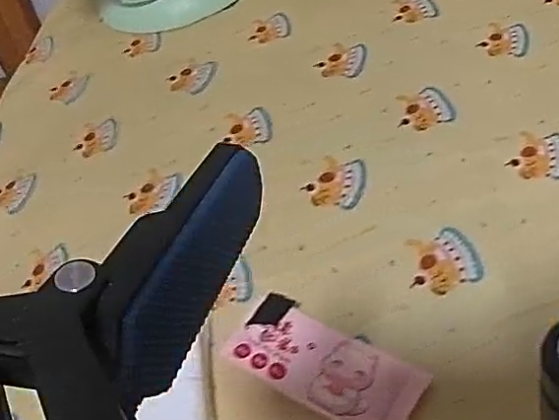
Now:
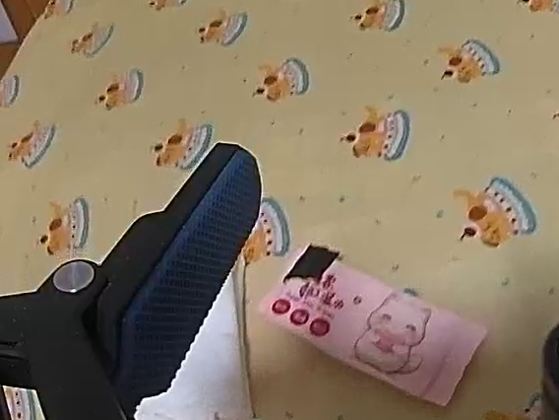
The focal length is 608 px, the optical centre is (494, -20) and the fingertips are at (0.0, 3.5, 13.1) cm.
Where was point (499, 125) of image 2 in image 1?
[452, 174]
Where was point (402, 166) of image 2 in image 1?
[357, 215]
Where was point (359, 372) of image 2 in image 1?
[313, 413]
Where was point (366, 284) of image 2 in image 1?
[320, 331]
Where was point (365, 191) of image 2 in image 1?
[322, 240]
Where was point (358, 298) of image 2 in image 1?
[312, 344]
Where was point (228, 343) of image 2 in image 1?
[195, 384]
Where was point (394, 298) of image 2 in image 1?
[345, 344]
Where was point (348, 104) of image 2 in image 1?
[309, 153]
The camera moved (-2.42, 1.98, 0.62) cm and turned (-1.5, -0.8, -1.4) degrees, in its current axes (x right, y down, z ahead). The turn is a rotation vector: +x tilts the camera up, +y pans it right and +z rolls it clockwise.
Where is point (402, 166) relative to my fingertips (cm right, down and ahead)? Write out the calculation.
In image 1: (357, 215)
Lens distortion: too large to triangulate
Depth ~ 29.6 cm
Right of the camera ~ -4.7 cm
Down from the camera ~ 9.4 cm
From the fingertips = (right, down, depth) - fingertips = (-4.7, 9.4, 29.6) - (0.0, 3.5, 13.1) = (-4.7, 5.9, 16.5) cm
Between the fingers? no
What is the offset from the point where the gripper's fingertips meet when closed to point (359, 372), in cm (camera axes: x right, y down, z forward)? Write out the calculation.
In image 1: (313, 413)
Lens distortion: too large to triangulate
Depth ~ 19.9 cm
Right of the camera ~ -5.3 cm
Down from the camera ~ 15.4 cm
From the fingertips = (right, down, depth) - fingertips = (-5.3, 15.4, 19.9) - (0.0, 3.5, 13.1) = (-5.3, 11.9, 6.8) cm
Between the fingers? no
